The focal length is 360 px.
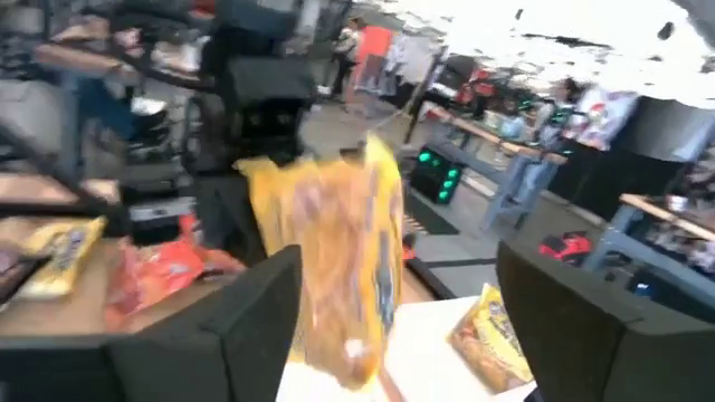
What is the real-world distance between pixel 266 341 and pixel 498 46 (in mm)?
4929

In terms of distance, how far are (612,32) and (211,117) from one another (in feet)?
15.828

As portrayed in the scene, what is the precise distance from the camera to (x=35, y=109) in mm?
1447

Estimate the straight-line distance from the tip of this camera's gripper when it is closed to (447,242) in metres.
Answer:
2.783

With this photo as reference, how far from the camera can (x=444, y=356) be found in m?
0.529

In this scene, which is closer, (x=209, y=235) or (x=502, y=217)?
(x=209, y=235)

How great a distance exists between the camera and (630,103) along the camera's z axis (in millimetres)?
3887

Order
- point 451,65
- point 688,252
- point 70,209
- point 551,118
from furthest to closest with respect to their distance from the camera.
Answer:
point 451,65 → point 551,118 → point 688,252 → point 70,209

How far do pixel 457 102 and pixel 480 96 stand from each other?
253mm

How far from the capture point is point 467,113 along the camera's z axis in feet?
12.903

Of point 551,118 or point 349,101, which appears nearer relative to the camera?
point 551,118

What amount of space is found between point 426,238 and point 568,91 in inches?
107.38

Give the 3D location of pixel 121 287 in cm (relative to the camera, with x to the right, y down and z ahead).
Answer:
(-28.4, 10.9, 43.7)

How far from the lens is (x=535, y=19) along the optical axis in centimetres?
408.7

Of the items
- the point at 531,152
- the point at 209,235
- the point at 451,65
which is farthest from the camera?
the point at 451,65

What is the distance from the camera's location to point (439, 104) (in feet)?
13.742

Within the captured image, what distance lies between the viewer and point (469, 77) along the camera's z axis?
4024mm

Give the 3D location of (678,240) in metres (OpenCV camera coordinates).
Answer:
(2.267, 0.302, 2.530)

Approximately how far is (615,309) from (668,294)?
3.142m

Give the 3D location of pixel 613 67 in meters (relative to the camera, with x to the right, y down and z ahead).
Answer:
(2.771, -1.398, 3.870)

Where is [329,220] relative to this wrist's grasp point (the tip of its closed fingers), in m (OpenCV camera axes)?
(-0.023, -0.008, 0.064)

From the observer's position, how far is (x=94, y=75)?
1421mm

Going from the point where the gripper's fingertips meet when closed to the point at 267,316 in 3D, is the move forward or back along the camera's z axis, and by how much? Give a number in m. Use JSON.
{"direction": "back", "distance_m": 0.032}

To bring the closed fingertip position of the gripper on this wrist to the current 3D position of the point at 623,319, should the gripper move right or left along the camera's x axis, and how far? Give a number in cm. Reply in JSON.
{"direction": "right", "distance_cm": 3.4}

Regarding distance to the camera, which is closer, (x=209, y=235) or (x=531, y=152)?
(x=209, y=235)

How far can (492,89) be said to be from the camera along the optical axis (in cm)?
395.2

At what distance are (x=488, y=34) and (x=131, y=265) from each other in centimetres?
476.2
